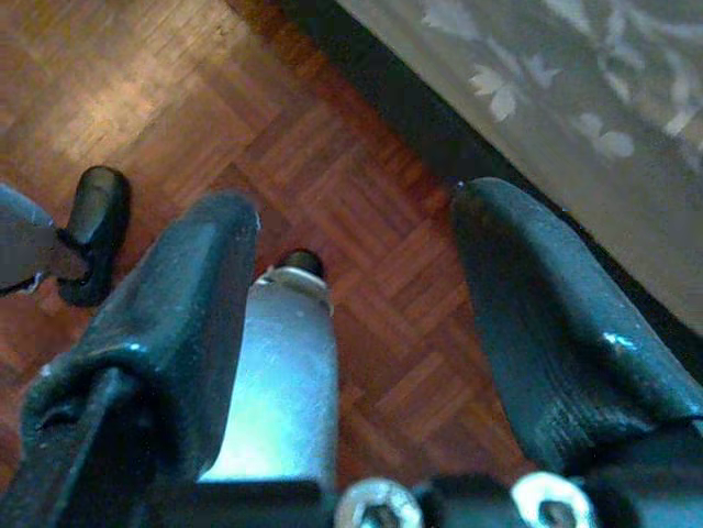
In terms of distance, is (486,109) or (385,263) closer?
(486,109)

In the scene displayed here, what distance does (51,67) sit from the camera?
610mm

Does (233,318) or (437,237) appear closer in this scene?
(233,318)

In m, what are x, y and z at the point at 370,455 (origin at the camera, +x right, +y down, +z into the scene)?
(0.037, 0.299, 0.670)

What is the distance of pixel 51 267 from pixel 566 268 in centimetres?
57.2

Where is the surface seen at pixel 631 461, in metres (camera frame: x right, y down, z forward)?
(0.038, 0.027, 0.058)

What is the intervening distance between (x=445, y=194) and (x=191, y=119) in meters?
0.37

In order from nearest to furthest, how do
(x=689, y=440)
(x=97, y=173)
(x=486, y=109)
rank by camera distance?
1. (x=689, y=440)
2. (x=486, y=109)
3. (x=97, y=173)

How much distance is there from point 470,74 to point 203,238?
0.35 meters

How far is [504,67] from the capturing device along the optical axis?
0.32 m

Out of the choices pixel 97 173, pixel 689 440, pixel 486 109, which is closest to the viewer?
pixel 689 440

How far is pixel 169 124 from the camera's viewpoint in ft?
2.04

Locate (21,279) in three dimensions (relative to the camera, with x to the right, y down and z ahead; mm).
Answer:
(-319, 21, 435)

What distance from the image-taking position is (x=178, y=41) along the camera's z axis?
604 mm

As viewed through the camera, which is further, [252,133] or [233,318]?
[252,133]

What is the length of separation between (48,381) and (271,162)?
23.33 inches

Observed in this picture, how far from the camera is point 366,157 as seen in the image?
2.055 feet

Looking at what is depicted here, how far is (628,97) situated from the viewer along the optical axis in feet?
0.80

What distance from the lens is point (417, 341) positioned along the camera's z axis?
650mm

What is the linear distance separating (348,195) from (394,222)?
0.08 meters

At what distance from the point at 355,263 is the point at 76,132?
436 mm

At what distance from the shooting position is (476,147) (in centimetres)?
49.4

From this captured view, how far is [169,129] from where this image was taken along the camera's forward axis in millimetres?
622
